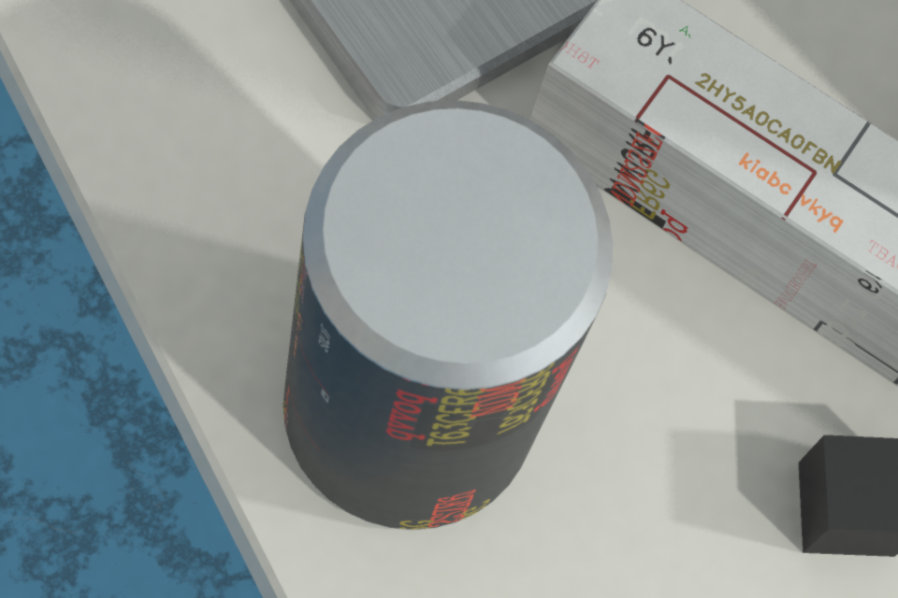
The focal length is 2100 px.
### Roughly how far is the block at (849, 496) from the can at (439, 308) in the actual scene?
5.9in

### So how far away from us is the block at (849, 496) in this picture?
20.9in

### For the can at (439, 308), is its width over 1in? Yes or no?
Yes

### Compute the depth of the can at (439, 308) in camera coordinates.
17.0in

